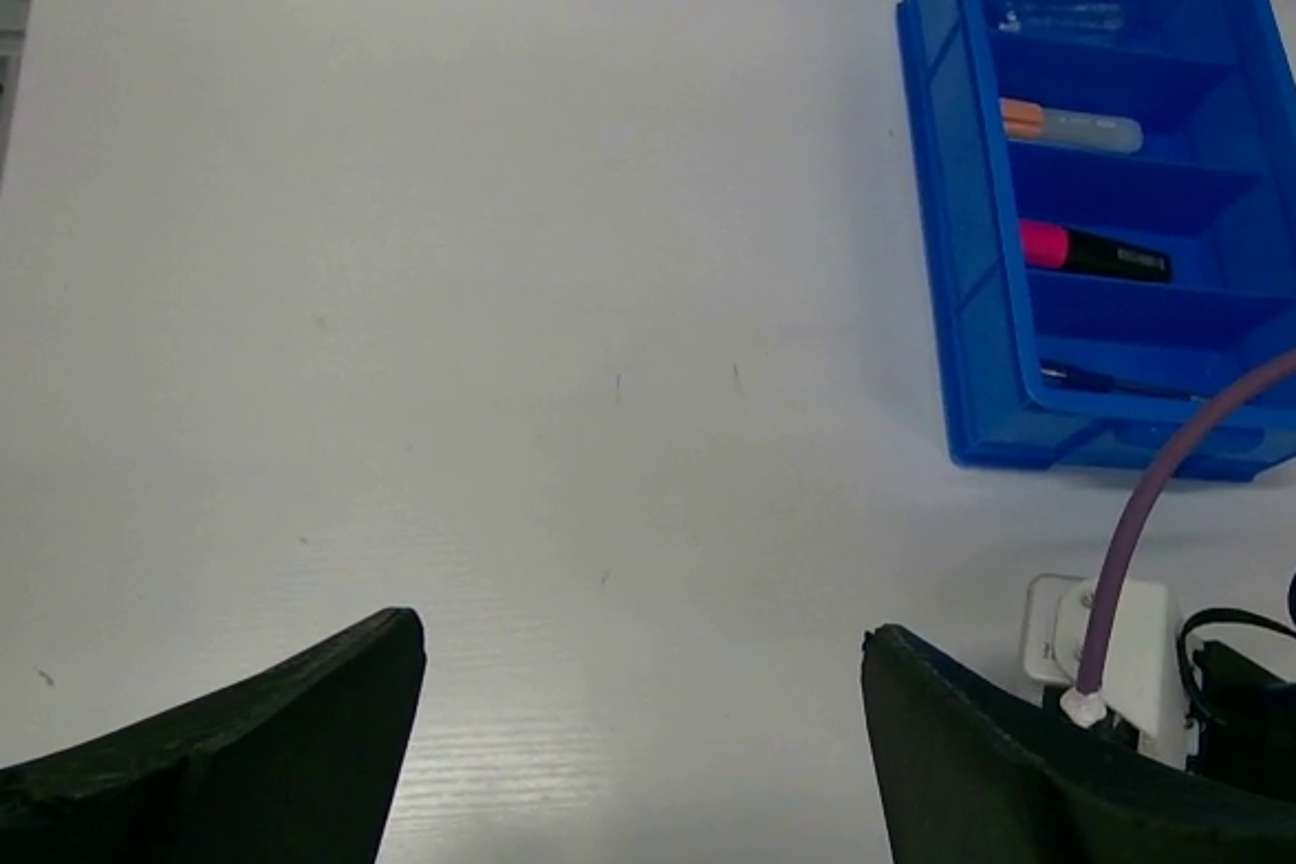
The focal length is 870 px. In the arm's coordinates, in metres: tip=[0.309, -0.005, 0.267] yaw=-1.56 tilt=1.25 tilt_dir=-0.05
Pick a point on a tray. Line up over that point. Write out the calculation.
Tray: at (937, 265)
Where the gripper would land: (561, 773)
Gap right in the image ≈ 0.202 m
Gap up in the image ≈ 0.287 m
Image right, in the arm's axes = (cos(yaw), sin(yaw)) = (cos(-1.56), sin(-1.56)) = (0.011, -1.000)
Image up, in the arm's axes = (-sin(yaw), cos(yaw)) = (1.000, 0.011)
Move = gap right × image right + gap up × image up = 0.202 × (0.011, -1.000) + 0.287 × (1.000, 0.011) = (0.289, -0.199) m
New position = tip + move = (0.309, -0.005) + (0.289, -0.199) = (0.598, -0.204) m
Distance to move = √(0.289² + (-0.199)²) = 0.351 m
Lined up before moving (within 0.02 m)? 0.351 ≥ 0.02, so no
